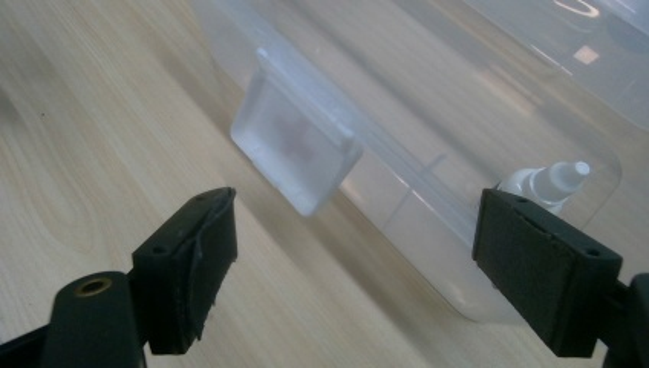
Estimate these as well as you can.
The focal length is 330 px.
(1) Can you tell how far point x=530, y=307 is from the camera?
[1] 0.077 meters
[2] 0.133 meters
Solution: 1
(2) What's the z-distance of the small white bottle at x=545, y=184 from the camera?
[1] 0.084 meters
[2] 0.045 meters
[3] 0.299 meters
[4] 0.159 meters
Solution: 4
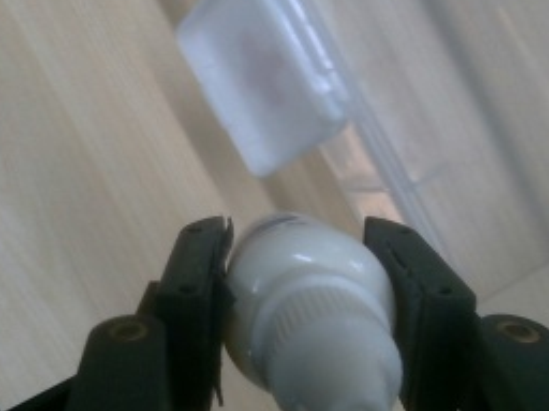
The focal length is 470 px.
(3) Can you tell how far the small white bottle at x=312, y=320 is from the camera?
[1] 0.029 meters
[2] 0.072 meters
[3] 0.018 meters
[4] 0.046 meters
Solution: 2
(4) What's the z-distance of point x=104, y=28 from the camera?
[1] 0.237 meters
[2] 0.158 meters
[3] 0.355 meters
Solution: 1
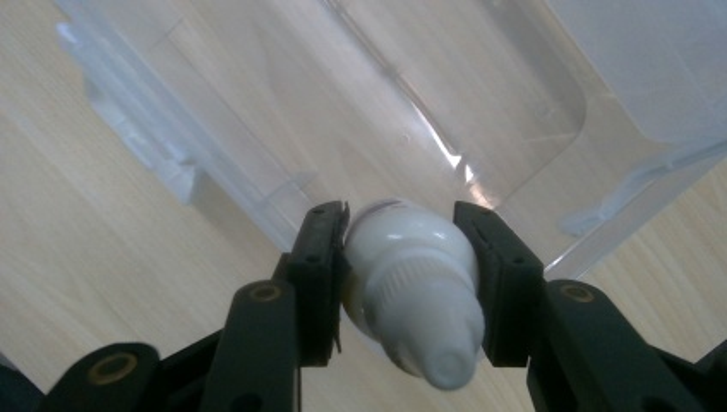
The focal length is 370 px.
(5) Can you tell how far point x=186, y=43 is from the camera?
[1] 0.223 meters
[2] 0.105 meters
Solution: 1
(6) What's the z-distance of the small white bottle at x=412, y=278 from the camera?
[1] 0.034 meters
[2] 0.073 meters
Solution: 2
